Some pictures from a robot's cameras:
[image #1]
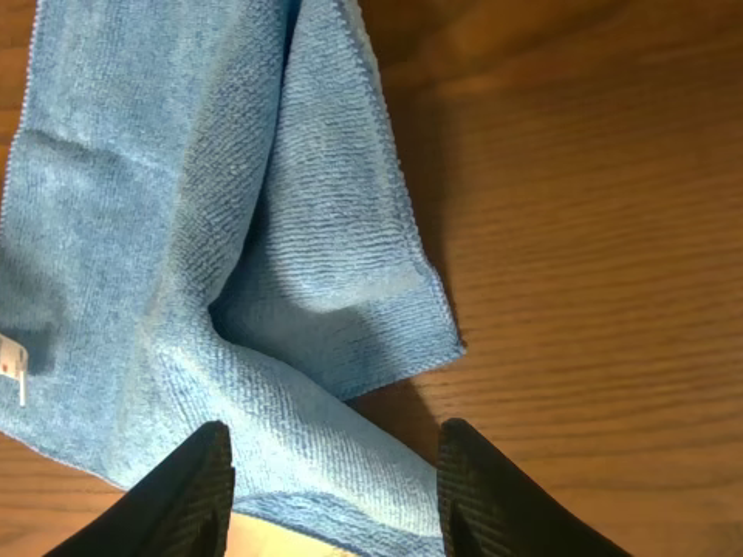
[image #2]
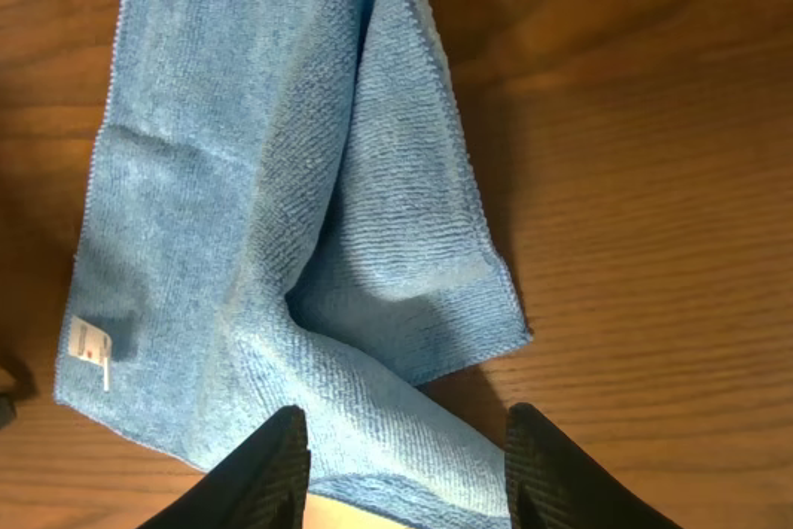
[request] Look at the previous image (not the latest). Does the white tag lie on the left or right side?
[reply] Left
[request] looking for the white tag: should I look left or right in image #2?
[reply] Left
